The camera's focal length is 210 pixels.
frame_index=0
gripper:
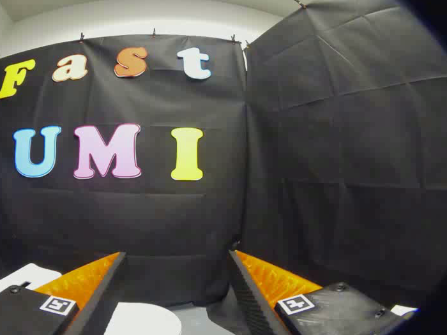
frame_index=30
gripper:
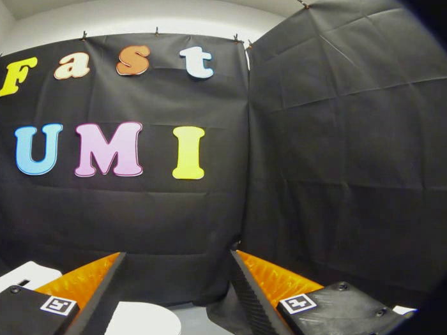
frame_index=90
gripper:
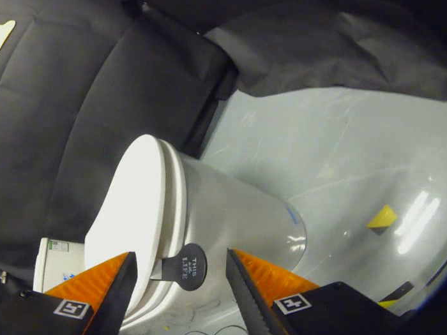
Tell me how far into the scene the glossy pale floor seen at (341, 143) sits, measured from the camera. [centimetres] around 60.3 centimetres
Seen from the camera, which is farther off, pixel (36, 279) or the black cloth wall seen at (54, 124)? the black cloth wall seen at (54, 124)
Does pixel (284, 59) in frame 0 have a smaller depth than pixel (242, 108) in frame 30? yes
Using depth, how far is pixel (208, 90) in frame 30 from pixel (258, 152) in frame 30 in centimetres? around 50.3 centimetres
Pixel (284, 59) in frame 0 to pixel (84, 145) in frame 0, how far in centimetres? around 115.7 centimetres
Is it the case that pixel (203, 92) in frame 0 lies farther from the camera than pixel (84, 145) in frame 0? yes
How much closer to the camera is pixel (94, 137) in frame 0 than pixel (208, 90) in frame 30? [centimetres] 20.0 centimetres
